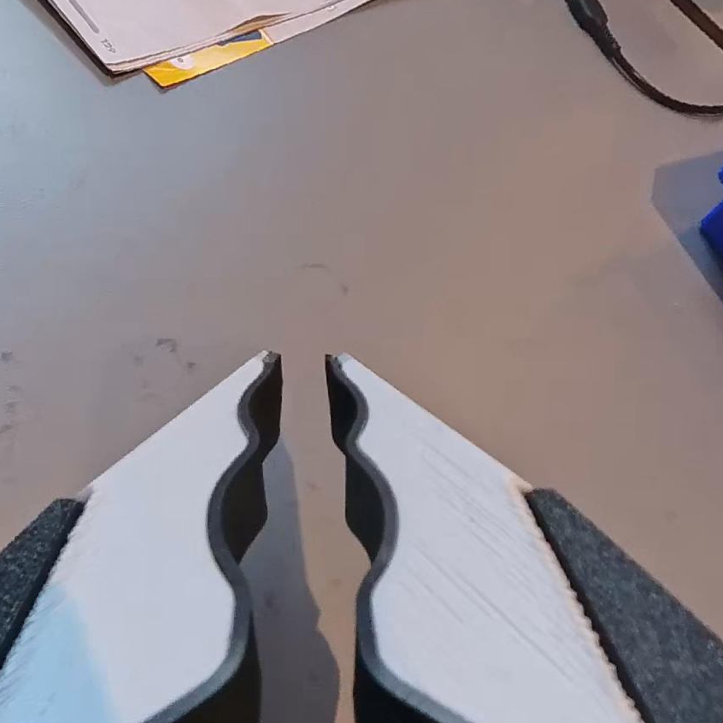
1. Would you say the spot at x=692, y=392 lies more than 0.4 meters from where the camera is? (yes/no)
No
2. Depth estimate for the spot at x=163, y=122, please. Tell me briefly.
Roughly 0.217 meters from the viewpoint.
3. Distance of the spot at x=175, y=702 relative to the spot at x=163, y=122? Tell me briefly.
It's about 0.192 meters.
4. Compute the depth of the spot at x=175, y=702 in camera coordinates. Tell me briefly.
It's about 0.063 meters away.
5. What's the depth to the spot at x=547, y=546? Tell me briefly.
Roughly 0.088 meters from the viewpoint.
